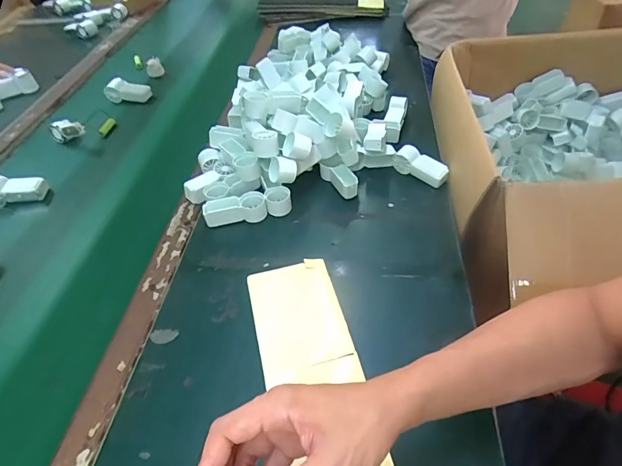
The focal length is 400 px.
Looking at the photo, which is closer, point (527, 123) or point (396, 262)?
point (396, 262)

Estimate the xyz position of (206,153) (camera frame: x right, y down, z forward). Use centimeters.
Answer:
(-17.4, -13.4, 68.9)

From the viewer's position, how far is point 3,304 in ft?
1.901

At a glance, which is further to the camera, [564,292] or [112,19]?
[112,19]

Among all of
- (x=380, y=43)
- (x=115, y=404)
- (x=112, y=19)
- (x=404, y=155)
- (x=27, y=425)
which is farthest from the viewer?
(x=112, y=19)

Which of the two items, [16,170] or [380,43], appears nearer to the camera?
[16,170]

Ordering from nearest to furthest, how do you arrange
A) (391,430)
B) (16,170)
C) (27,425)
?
1. (391,430)
2. (27,425)
3. (16,170)

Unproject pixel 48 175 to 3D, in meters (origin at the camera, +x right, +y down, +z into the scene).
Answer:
(-0.487, -0.107, 0.778)

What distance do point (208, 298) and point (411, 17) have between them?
956 millimetres

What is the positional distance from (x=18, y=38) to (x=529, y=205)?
1.834m

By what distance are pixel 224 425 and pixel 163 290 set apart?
31.4 centimetres

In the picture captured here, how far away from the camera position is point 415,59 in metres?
1.072

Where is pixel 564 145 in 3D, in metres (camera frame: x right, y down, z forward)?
(0.523, -0.180, 0.800)

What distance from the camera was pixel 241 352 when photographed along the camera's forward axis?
0.474m

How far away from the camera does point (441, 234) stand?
59.3 cm

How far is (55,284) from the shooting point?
61.2 cm

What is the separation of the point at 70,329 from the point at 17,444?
0.149 metres

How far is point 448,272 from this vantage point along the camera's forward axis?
536 millimetres

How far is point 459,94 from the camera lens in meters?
0.616

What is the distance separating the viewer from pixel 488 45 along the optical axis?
2.478ft

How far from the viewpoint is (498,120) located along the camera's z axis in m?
0.807

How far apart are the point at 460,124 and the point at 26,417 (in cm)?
67.0

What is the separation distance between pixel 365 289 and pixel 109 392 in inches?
12.51
